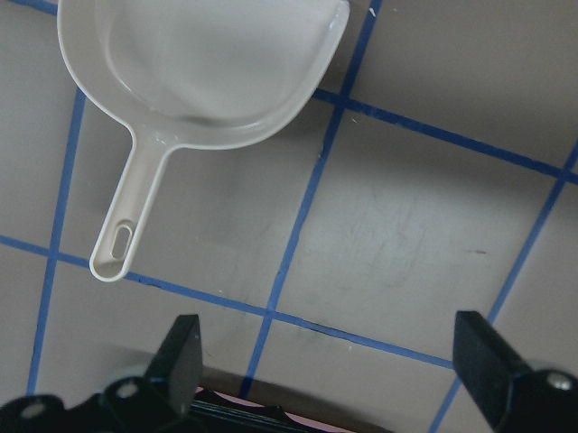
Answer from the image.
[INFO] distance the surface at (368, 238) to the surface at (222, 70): 22.0 centimetres
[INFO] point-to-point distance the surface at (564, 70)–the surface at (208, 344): 45.7 centimetres
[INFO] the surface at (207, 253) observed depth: 44.3 centimetres
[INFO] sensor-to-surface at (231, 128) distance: 39.9 centimetres
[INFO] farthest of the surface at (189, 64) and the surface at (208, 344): The surface at (208, 344)
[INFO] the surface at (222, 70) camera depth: 39.0 centimetres
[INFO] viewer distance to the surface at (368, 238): 44.1 centimetres
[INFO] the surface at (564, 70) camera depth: 39.7 centimetres
